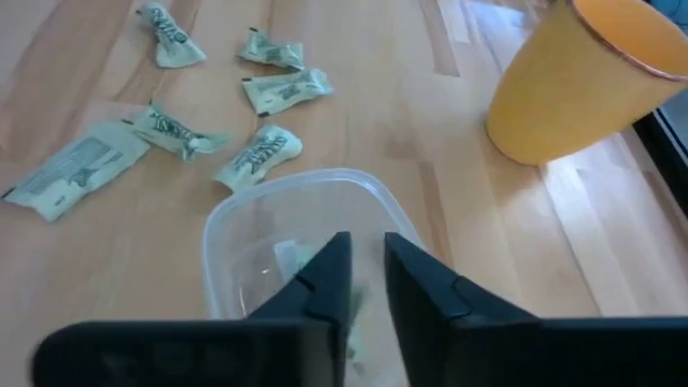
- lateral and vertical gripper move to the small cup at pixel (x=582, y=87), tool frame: 0.13 metres right and 0.04 metres up.
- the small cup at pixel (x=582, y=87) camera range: 0.20 metres.
